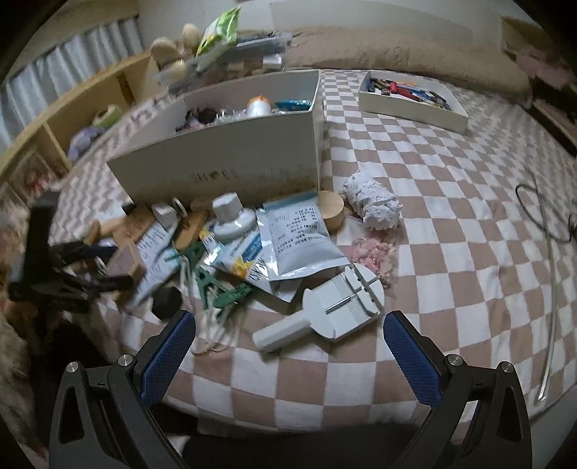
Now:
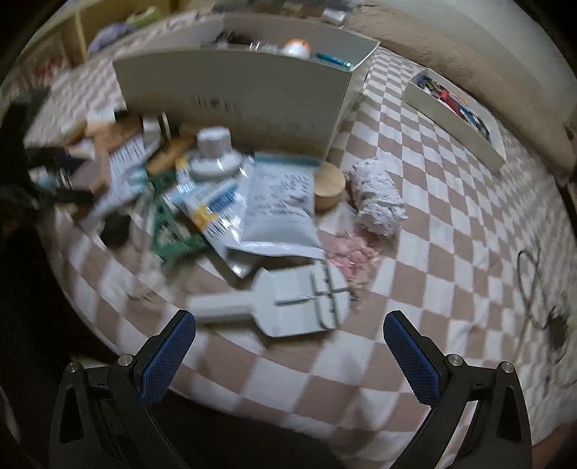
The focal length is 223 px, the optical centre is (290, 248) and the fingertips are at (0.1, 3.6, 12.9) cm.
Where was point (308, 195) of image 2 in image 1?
[318, 220]
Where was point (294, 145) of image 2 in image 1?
[292, 187]
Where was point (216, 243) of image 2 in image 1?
[260, 283]
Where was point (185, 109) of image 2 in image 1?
[189, 188]
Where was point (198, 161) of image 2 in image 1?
[220, 226]
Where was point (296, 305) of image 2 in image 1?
[342, 306]
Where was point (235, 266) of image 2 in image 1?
[282, 295]
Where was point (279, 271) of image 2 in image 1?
[319, 286]
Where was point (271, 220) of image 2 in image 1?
[297, 249]
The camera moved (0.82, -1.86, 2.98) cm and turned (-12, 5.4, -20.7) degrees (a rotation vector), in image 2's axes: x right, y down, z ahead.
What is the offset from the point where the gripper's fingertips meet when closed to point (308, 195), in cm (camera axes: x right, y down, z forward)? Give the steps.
Match in image 1: (318, 220)
Lens distortion: small
Without the rotation = (318, 220) rotated by (12, -5.4, 20.7) degrees = (315, 181)
Shift in y = 181 - 195 = -14 px
Pixels from centre = 181 - 248 = -67 px
Depth = (focal length × move down - pixels from centre × move ahead) / shift = (223 × (-1.86) - (-67) × 2.98) / (-14) = (-414.78 - (-199.66)) / (-14) = -215.12 / (-14) = 15.4 cm
Right of the camera = (x - centre x) × depth / focal length = (308 - 290) × 15.4 / 223 = 1.2 cm
Down from the camera = (y - centre y) × depth / focal length = (195 - 248) × 15.4 / 223 = -3.7 cm
Offset = (right, down, depth) - fingertips = (1.2, -3.7, 15.4) - (0.1, 3.6, 12.9) = (1.1, -7.3, 2.5) cm
Would closing now pinch that exact spot? no
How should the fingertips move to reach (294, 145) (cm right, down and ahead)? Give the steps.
Match in image 1: (292, 187)
Lens distortion: too large to triangulate
Depth by eye ≈ 19.3 cm
Right of the camera ≈ 0.4 cm
Down from the camera ≈ -9.6 cm
Offset = (right, down, depth) - fingertips = (0.4, -9.6, 19.3) - (0.1, 3.6, 12.9) = (0.3, -13.2, 6.4) cm
Would closing now pinch that exact spot? no
